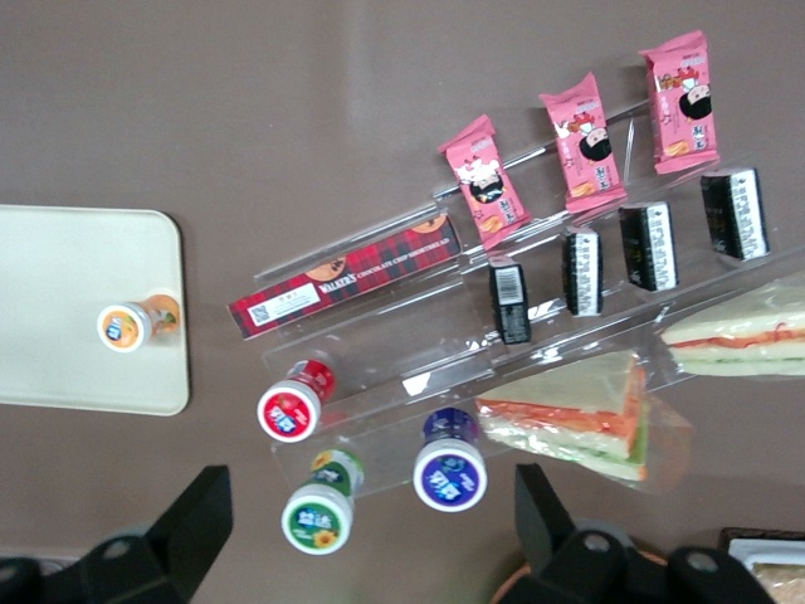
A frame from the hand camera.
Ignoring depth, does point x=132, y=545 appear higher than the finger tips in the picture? No.
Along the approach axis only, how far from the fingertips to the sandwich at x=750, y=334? The approach-axis offset between the TCP and the sandwich at x=750, y=334 is 202mm.
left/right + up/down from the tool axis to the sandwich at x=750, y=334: Relative to where the gripper currently aims, the sandwich at x=750, y=334 lies 261mm to the right and 5mm up.
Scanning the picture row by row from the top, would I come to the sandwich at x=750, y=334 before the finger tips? Yes.
